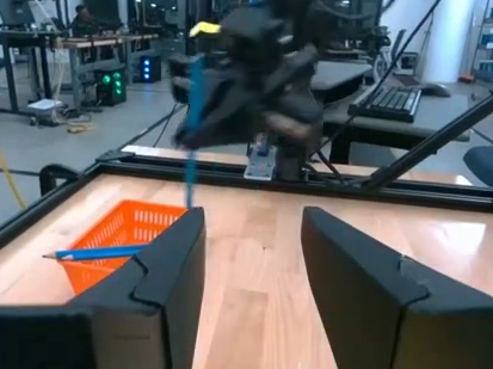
- how to center the jaws on the blue pen at column 116, row 251? left or right, up or down, how much
[A] right: 12.9 cm, then up: 18.9 cm [B] left: 12.9 cm, then down: 18.9 cm [C] right: 12.9 cm, then down: 18.9 cm [D] left: 12.9 cm, then up: 18.9 cm
- B
- how far forward along the approach axis is the orange basket at column 137, row 220 relative to the finger tips
[A] 62.9 cm [B] 36.1 cm
- B
- Lateral offset, tool tip to the orange basket at column 137, row 220?
[A] left: 12.3 cm [B] right: 12.3 cm
- A
- What forward advance puts the fingertips level with the blue pen at column 116, row 251?
[A] 27.5 cm [B] 18.0 cm
- A
